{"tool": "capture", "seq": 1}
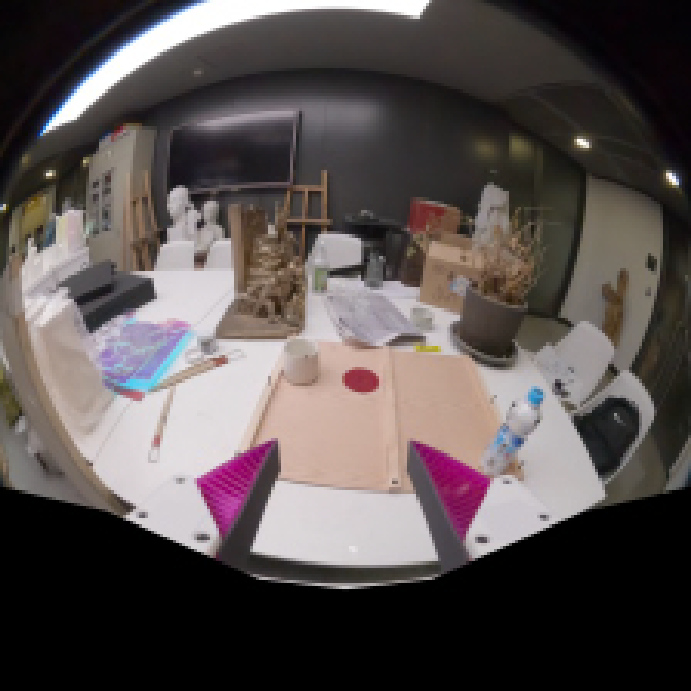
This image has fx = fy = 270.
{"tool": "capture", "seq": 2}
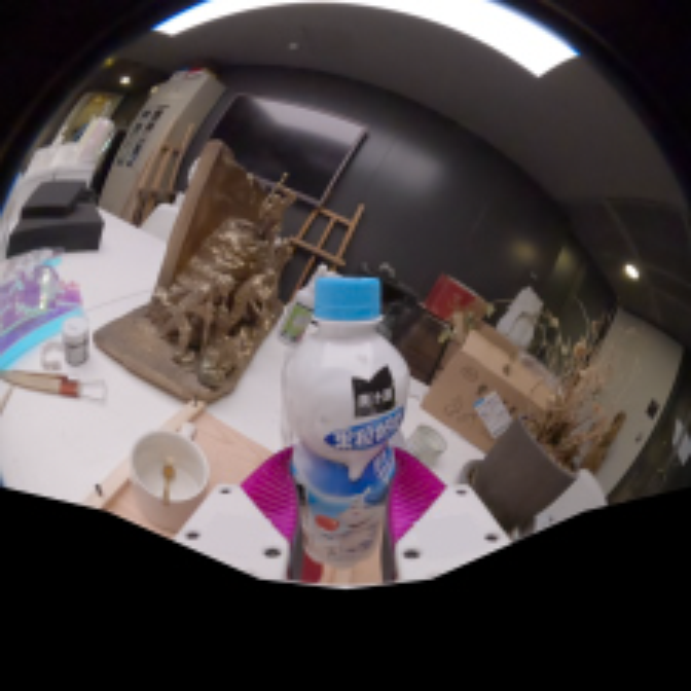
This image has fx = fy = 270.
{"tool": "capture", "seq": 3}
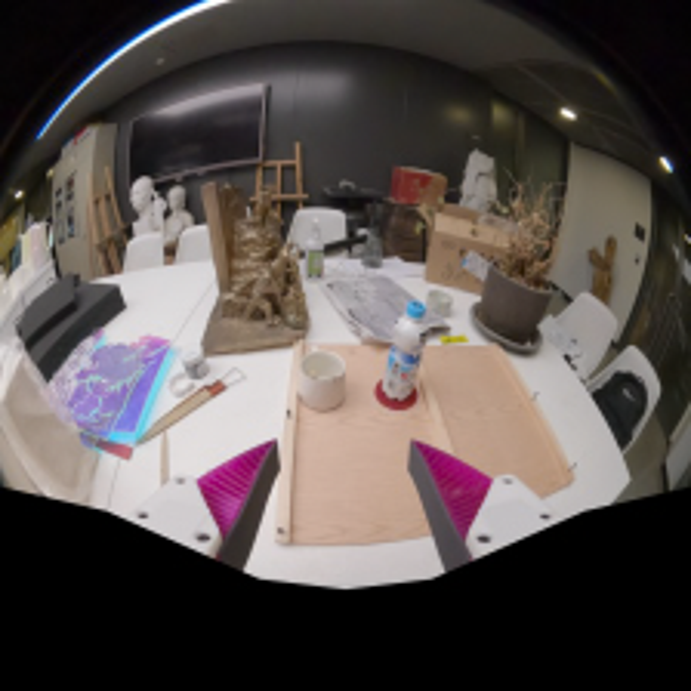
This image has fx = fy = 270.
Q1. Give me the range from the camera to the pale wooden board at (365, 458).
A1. 42.6 cm

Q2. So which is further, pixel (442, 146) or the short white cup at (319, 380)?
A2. Pixel (442, 146)

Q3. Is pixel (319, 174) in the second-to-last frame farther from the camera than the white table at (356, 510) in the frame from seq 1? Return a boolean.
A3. True

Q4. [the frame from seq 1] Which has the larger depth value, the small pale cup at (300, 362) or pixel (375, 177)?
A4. Pixel (375, 177)

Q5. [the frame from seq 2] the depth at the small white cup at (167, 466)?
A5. 23.4 cm

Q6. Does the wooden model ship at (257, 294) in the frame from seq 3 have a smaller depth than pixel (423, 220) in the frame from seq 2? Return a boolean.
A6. True

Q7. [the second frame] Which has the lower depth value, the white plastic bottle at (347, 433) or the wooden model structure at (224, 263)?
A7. The white plastic bottle

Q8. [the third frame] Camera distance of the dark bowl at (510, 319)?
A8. 66.9 cm

